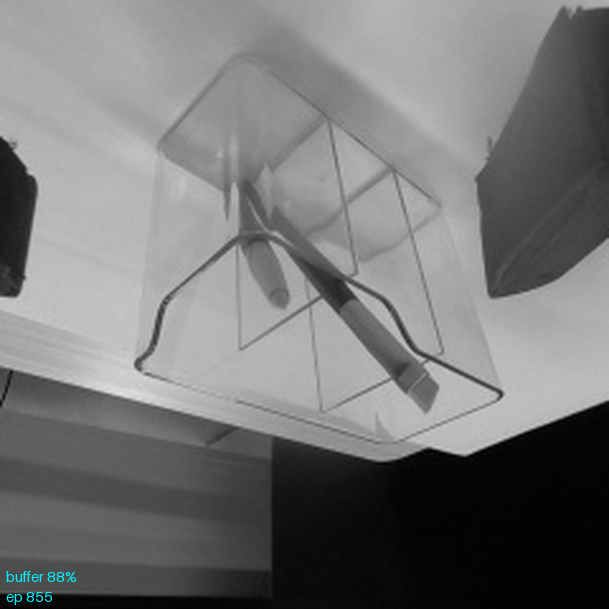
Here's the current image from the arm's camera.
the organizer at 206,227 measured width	5.1 in
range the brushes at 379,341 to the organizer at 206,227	2.4 in
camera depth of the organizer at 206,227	6.3 in
